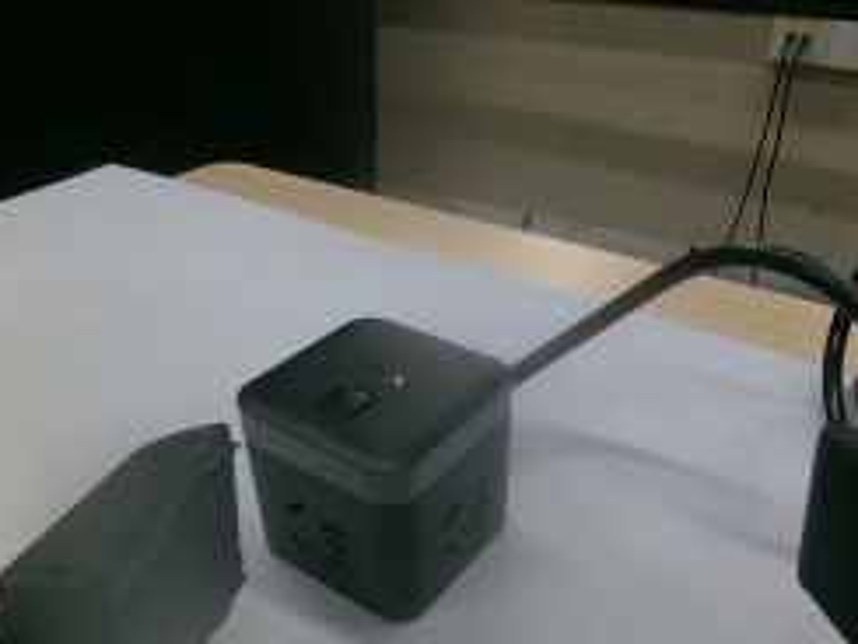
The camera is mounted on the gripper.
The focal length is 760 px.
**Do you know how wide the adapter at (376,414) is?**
0.072 meters.

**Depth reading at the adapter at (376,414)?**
0.198 meters.

